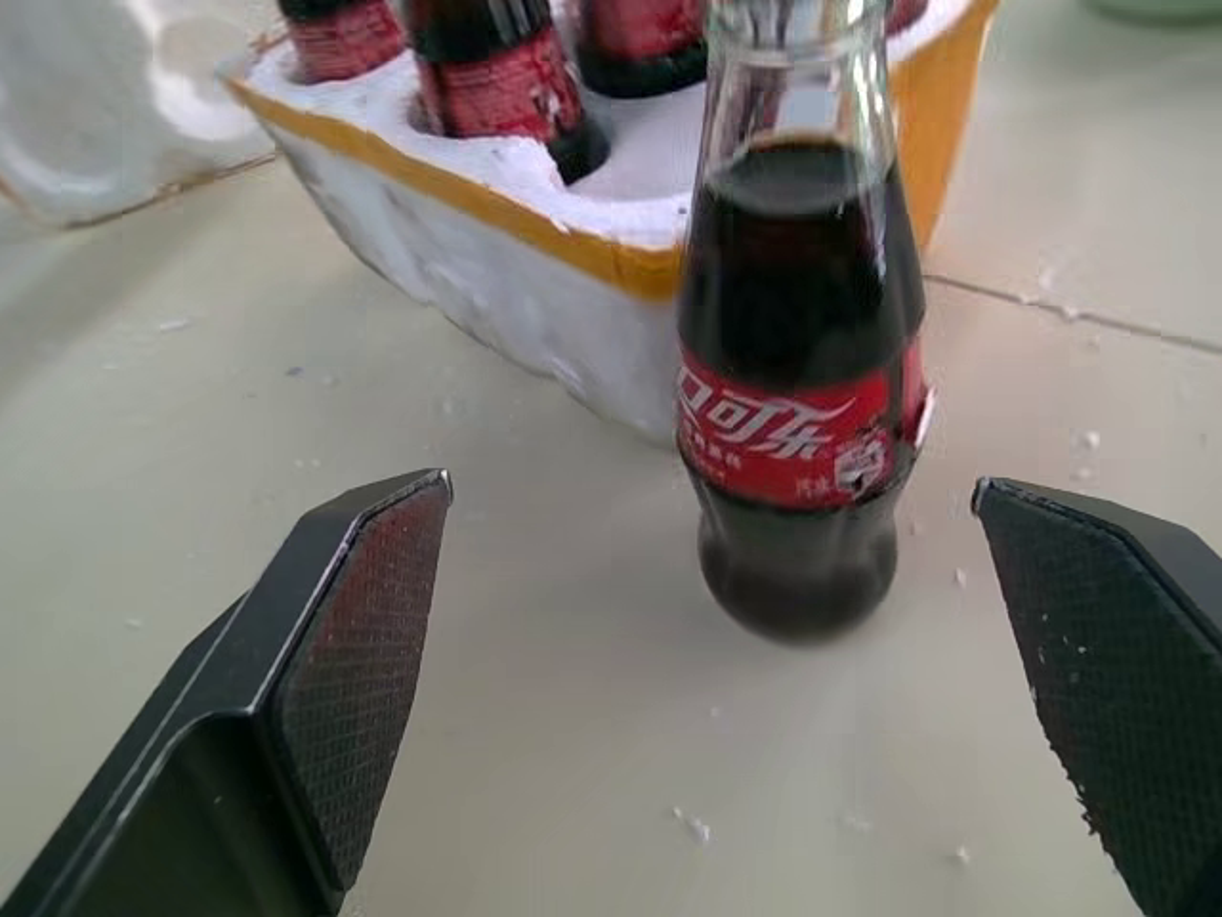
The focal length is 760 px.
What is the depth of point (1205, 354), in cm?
26.4
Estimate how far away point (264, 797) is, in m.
0.06
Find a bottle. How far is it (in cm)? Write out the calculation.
Location: (802, 411)
Edge pixels: (678, 320), (923, 320)
Span in the image = 923 - 678 = 245 px
Actual span ≈ 4.9 cm
Depth = focal length * actual span / span in the image = 760 * 4.9 / 245 = 15.2 cm
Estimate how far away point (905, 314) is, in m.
0.15
